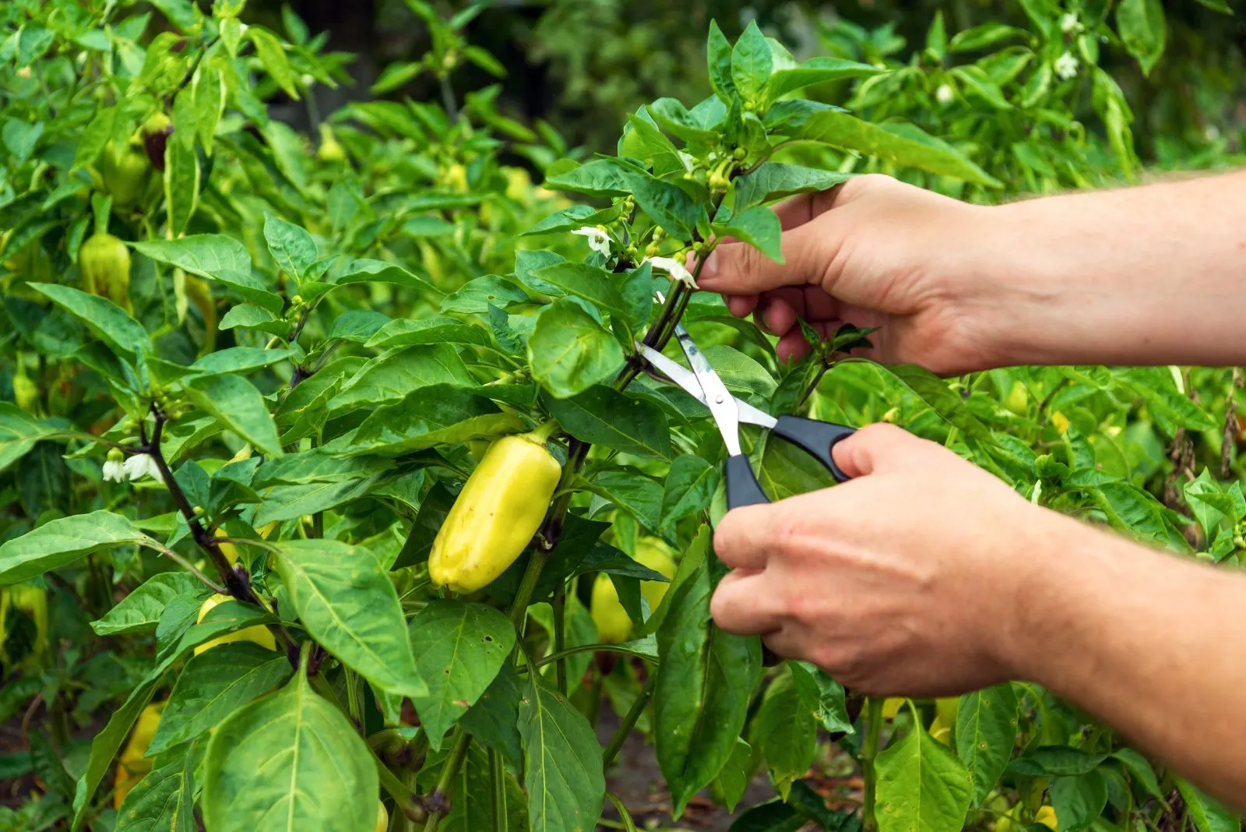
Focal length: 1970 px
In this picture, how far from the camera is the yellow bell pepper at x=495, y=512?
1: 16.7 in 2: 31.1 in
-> 2
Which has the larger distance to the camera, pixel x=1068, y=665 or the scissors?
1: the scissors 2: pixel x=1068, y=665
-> 1
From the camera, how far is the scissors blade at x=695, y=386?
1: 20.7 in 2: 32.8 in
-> 2
